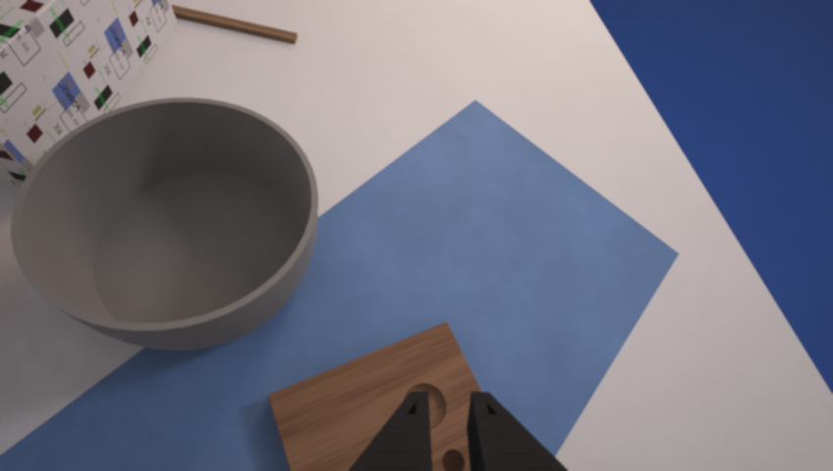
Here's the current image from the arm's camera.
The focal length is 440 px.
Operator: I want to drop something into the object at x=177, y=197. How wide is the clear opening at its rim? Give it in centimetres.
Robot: 14.0 centimetres
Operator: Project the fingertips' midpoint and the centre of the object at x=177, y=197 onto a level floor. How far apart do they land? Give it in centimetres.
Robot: 17.0 centimetres
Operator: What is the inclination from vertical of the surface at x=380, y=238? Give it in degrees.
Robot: 90 degrees
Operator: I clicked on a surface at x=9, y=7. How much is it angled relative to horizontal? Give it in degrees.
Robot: 0 degrees
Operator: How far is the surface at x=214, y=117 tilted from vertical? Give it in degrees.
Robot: 1 degree
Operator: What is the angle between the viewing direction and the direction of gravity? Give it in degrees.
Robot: 31 degrees
